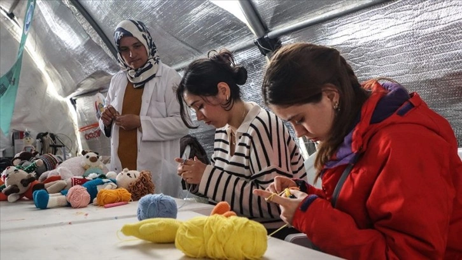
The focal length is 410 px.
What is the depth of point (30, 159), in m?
2.229
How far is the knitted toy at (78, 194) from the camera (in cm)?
147.7
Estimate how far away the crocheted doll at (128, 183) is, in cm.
159.0
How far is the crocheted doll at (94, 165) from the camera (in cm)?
191.1
